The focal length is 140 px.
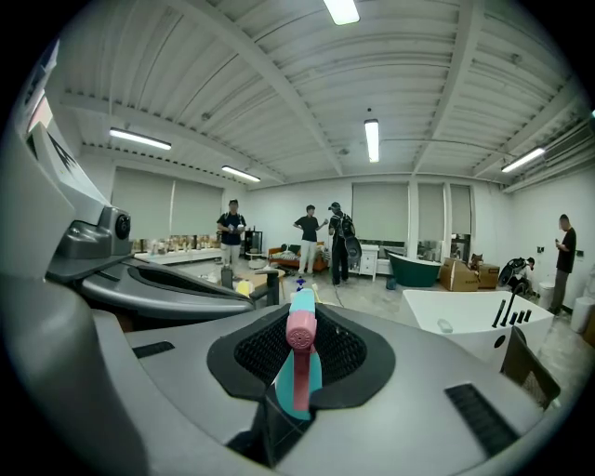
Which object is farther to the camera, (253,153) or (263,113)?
(253,153)

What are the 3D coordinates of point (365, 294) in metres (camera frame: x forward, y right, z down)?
(2.296, 1.137, 1.041)

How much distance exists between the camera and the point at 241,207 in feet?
16.308

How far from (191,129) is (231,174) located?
231.1cm

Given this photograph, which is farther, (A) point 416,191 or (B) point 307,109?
(A) point 416,191

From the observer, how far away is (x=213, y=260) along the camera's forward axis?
159.27 inches

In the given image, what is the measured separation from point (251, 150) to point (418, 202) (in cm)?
419.5

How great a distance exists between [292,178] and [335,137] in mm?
2177

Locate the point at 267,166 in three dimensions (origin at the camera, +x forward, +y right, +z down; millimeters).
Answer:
(3571, -972, -1921)

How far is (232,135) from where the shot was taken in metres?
2.143

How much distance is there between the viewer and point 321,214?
4.064 metres

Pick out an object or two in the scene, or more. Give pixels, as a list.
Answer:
- bottle (299, 346)

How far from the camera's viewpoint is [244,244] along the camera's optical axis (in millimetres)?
4689

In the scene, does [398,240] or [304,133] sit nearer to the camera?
[304,133]

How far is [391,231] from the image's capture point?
331.9 cm

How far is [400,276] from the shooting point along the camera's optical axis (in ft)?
8.420

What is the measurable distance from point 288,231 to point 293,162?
2092 mm

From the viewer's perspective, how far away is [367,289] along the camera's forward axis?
8.153 ft
